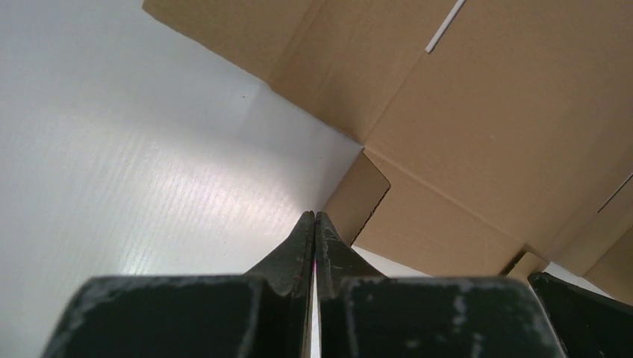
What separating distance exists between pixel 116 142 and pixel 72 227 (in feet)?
0.170

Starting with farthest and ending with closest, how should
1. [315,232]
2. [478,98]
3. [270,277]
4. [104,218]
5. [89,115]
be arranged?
[478,98], [104,218], [89,115], [315,232], [270,277]

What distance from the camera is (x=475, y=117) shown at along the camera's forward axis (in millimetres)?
211

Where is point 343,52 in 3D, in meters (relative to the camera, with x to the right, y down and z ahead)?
(0.014, -0.063, 0.166)

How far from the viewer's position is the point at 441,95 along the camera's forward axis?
0.643 ft

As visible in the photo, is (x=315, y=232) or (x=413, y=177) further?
(x=413, y=177)

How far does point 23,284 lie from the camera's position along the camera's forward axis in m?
0.166

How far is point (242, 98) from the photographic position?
0.527 ft

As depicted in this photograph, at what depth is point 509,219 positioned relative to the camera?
269 mm

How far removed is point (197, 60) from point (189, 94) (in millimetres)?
16

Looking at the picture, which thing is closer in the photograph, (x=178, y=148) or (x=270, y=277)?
(x=270, y=277)

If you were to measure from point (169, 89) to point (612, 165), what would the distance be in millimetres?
357

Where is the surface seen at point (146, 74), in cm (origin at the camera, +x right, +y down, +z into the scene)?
(-7.6, -4.5, 14.3)

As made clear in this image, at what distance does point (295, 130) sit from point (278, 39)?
4.6 centimetres

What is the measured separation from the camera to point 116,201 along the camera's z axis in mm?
163

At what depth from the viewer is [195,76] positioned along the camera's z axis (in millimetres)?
150

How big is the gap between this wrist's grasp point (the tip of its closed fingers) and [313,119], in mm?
56

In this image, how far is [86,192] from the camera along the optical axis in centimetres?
15.7

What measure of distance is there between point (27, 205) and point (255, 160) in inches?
4.25

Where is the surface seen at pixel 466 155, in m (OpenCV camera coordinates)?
(0.103, -0.014, 0.222)

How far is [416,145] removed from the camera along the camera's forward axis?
206 mm

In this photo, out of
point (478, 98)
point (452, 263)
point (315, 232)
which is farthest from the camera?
point (452, 263)

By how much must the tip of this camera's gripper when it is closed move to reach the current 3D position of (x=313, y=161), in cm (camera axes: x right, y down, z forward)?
(-0.1, -2.6, 3.9)

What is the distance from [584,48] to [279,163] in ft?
0.713

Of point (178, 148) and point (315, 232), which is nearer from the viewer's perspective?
point (315, 232)

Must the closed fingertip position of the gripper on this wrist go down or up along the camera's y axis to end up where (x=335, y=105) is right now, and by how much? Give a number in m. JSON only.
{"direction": "up", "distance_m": 0.056}

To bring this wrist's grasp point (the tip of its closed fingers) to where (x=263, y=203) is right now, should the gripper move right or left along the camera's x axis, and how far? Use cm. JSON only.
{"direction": "left", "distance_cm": 3.0}
